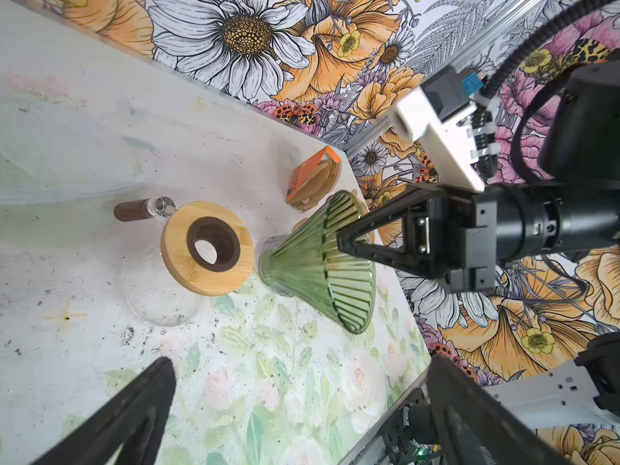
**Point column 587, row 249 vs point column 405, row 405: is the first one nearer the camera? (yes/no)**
yes

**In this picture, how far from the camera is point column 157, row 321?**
31.9 cm

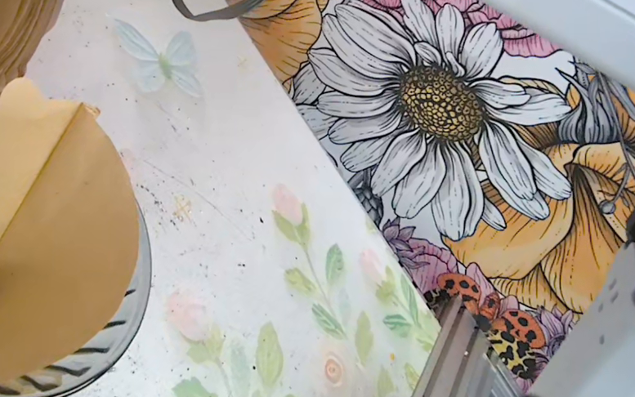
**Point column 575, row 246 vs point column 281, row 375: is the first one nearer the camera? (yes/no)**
no

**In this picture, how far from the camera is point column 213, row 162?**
55.1 cm

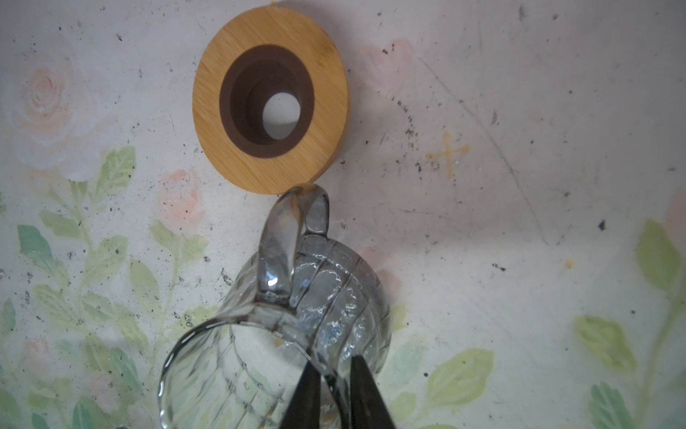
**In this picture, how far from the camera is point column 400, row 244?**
16.9 cm

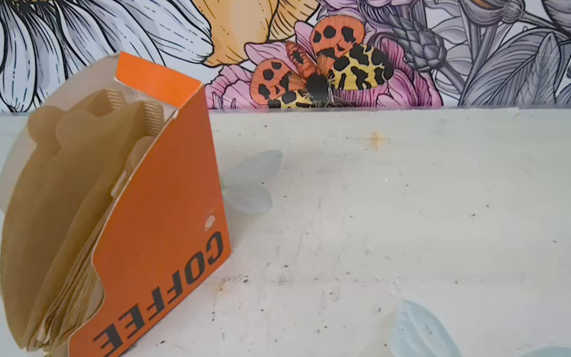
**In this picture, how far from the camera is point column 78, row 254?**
19.0 cm

